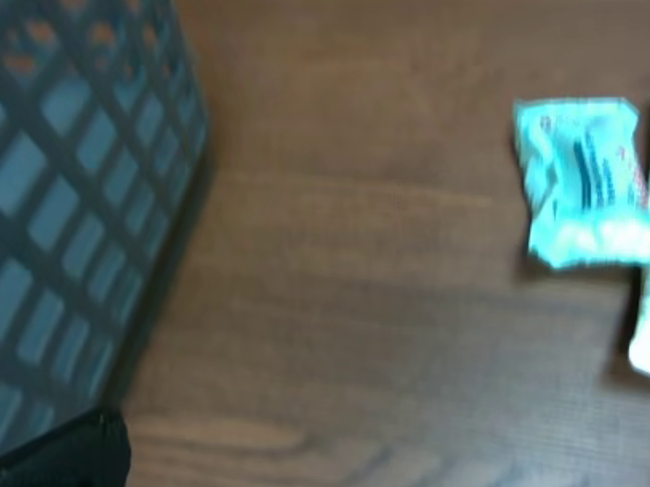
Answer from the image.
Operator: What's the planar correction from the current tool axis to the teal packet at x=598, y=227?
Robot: You'd move 10.9 cm right and 3.7 cm down.
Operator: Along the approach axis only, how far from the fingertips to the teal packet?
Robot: 18.1 cm.
